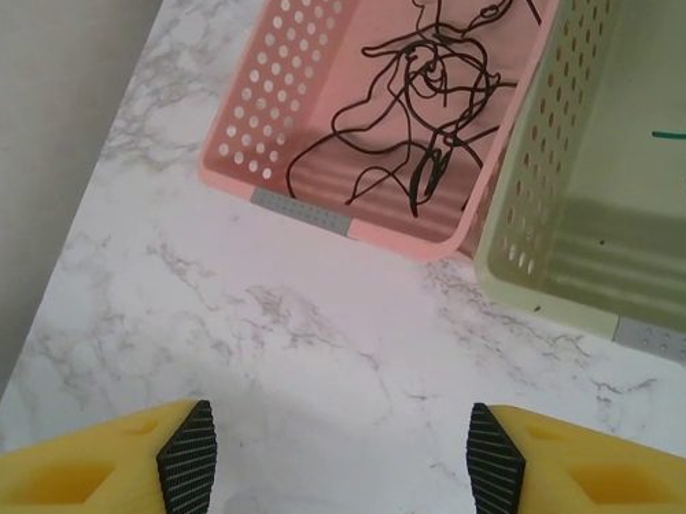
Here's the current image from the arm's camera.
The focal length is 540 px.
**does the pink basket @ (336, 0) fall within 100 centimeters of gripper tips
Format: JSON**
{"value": true}

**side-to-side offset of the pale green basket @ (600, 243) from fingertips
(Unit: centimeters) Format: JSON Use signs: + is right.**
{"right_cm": 14.4}

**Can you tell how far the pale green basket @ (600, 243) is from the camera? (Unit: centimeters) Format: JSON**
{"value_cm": 30.2}

